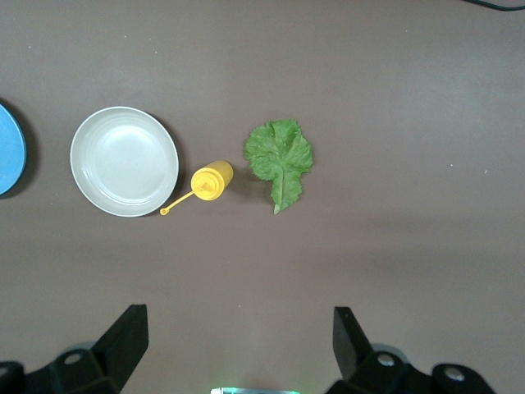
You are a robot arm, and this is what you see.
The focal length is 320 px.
left/right shift for the yellow squeeze bottle: 2.4 in to the left
depth of the lettuce leaf: 22.2 in
depth at the yellow squeeze bottle: 17.2 in
required lateral move for the lettuce leaf: right
Wrist-cam up/down from the tool axis toward the lettuce leaf: up
